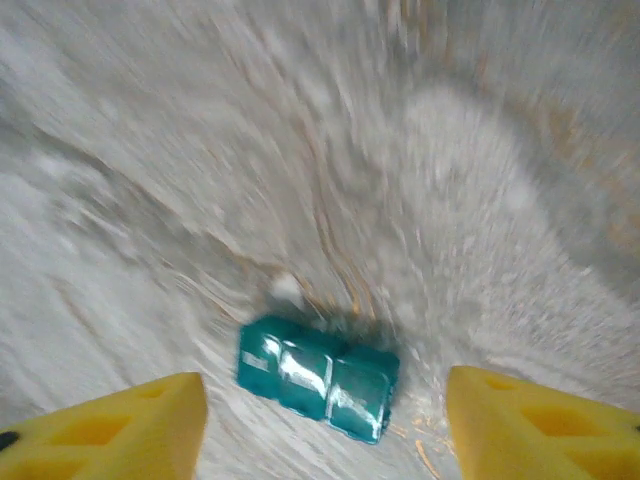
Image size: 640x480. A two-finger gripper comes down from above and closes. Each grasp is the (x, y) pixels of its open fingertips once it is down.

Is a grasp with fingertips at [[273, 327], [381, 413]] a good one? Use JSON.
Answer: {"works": false, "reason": "too_narrow"}

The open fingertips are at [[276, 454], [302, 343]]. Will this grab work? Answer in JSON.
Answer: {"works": false, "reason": "finger_hits_object"}

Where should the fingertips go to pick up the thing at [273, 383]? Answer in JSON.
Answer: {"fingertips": [[314, 427], [331, 303]]}

